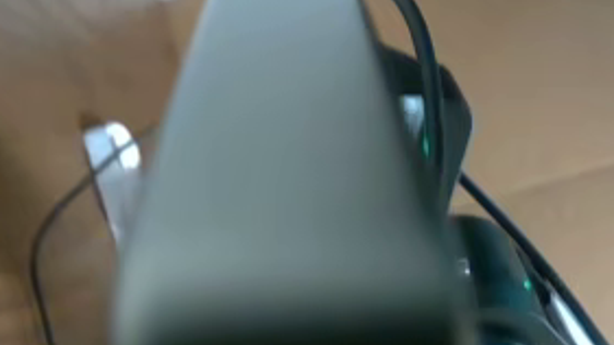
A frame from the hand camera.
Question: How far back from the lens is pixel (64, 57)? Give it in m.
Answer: Roughly 0.679 m.

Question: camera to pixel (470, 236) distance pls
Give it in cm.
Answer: Roughly 31.2 cm.

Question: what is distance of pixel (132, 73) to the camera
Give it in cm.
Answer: Roughly 87.3 cm.

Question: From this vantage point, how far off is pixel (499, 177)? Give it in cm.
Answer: Roughly 103.1 cm.

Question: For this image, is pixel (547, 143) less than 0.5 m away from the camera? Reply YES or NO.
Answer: NO.

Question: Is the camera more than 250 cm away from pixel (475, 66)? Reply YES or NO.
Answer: NO.

